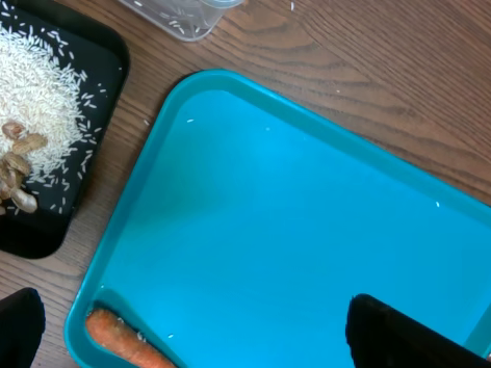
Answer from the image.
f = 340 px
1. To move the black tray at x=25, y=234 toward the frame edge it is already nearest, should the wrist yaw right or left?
right
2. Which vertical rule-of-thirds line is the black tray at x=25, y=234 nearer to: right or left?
left
